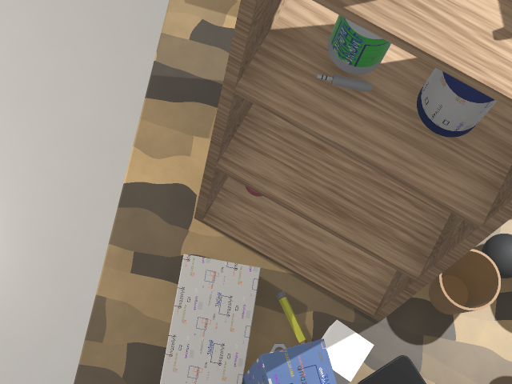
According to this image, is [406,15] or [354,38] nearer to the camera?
[406,15]

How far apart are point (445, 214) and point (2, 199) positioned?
103.4 cm

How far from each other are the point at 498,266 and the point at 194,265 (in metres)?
0.37

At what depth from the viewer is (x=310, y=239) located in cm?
129.0

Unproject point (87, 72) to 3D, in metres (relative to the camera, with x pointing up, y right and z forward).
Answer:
(0.230, -0.324, 1.983)

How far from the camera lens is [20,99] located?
1951 millimetres

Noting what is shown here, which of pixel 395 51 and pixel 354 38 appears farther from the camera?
pixel 395 51

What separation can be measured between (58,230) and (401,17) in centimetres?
129.0

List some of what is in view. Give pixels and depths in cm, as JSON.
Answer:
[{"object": "cube", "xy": [346, 351], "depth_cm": 121.0}, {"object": "cup", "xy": [466, 285], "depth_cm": 130.0}]

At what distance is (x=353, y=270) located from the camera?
1.28 m

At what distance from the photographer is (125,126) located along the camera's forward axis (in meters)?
1.96

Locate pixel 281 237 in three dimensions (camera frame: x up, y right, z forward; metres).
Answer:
(-0.056, 0.031, 1.286)

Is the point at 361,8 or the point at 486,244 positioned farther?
the point at 486,244

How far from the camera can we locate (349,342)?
1214 mm

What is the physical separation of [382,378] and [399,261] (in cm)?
23.2

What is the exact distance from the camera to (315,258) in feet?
4.21

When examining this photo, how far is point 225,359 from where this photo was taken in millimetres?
1206

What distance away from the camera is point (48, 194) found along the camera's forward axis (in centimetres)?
190.1
